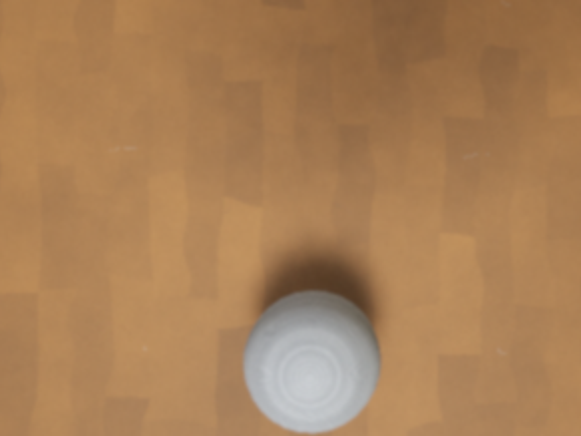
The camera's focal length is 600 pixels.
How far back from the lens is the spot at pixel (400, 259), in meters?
roughly 0.323 meters

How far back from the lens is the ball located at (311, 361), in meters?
roughly 0.262 meters

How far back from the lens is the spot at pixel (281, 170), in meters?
roughly 0.329 meters

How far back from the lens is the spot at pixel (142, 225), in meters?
roughly 0.335 meters

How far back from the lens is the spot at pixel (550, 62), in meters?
roughly 0.315 meters

